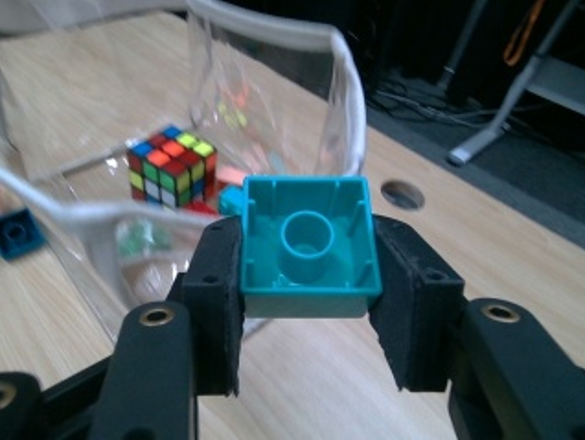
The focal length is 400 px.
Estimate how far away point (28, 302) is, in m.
0.292
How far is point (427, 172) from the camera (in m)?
0.477
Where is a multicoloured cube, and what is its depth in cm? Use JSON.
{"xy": [173, 159], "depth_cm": 33.7}
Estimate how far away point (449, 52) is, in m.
2.050
